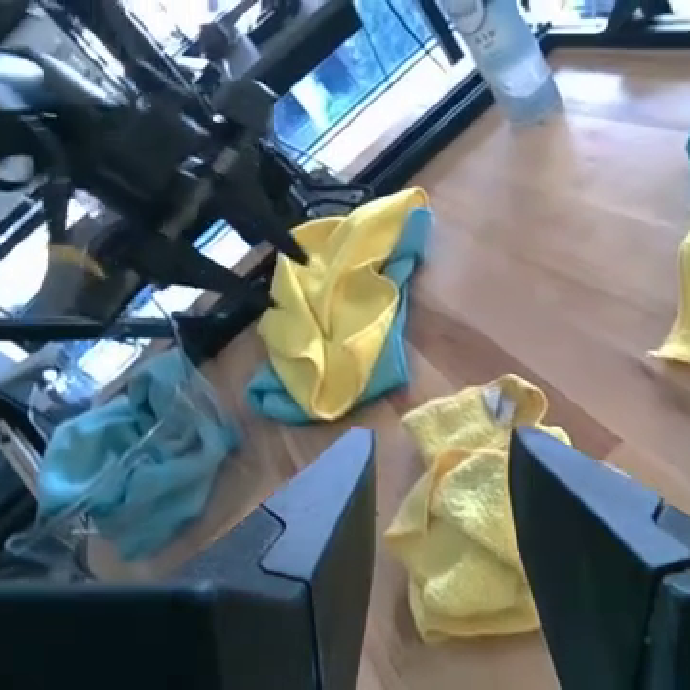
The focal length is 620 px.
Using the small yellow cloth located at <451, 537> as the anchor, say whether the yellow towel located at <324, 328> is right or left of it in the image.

Left

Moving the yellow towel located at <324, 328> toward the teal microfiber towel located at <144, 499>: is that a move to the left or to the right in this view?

Left

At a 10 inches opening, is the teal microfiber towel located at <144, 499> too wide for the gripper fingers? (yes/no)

No

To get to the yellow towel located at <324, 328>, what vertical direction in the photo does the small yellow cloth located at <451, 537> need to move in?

Up

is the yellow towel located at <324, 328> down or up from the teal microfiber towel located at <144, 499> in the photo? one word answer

Up

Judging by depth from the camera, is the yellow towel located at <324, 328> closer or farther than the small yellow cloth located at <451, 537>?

Farther

